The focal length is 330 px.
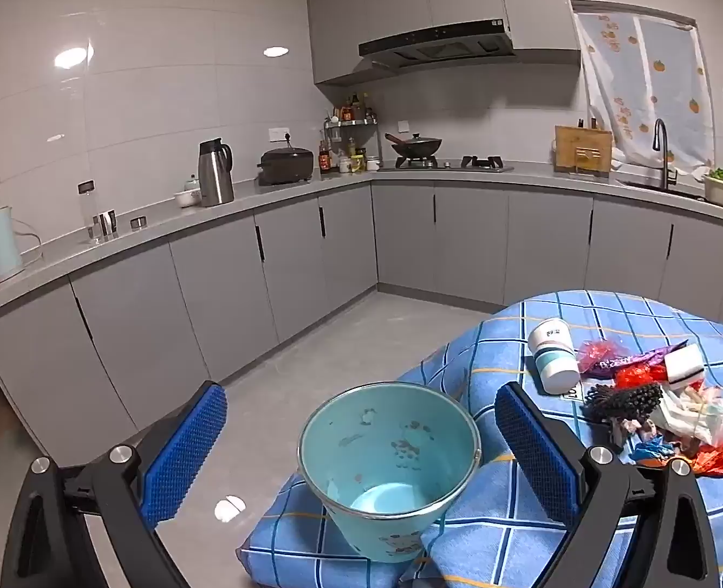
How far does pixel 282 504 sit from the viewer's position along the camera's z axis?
1.681ft

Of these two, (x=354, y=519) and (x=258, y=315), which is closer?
(x=354, y=519)

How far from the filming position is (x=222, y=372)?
1326mm

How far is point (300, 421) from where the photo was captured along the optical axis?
1.21 meters

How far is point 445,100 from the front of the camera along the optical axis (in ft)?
6.44

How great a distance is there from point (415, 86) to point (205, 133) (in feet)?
4.78

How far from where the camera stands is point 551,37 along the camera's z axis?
114.4 cm

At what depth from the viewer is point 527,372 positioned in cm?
42.7

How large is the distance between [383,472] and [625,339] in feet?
1.63

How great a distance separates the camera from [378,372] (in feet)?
4.79

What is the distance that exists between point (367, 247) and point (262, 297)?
0.80m

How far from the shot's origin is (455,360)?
54.8 cm

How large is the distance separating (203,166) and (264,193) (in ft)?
0.96

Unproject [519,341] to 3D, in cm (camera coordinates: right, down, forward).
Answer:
(25.6, 7.8, 49.8)

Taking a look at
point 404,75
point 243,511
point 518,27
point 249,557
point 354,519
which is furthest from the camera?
point 404,75

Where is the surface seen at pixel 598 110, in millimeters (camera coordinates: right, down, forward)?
(1415, -1090, 1393)

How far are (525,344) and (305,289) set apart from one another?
1293 mm

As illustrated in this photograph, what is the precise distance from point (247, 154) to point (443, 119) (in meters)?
1.32

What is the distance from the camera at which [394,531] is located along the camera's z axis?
0.30 m

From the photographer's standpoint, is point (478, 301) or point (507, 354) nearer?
point (507, 354)

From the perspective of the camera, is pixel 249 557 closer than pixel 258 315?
Yes

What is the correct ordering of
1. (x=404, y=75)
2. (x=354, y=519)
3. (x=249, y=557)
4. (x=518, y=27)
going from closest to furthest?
(x=354, y=519) < (x=249, y=557) < (x=518, y=27) < (x=404, y=75)

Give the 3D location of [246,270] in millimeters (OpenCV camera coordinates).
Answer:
(-480, -99, 1335)
